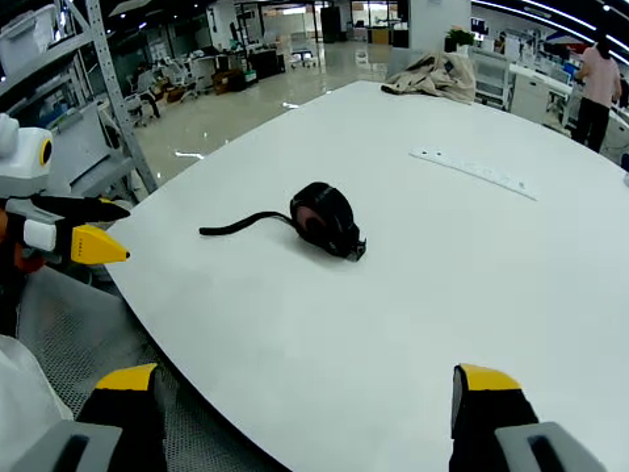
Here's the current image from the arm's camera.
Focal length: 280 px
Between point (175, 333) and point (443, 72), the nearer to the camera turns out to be point (175, 333).
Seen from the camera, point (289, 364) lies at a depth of 27 centimetres.
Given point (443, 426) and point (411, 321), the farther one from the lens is point (411, 321).
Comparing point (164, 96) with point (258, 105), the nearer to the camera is point (258, 105).
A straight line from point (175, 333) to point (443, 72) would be 127 centimetres long.
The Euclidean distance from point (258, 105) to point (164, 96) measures 239 centimetres.
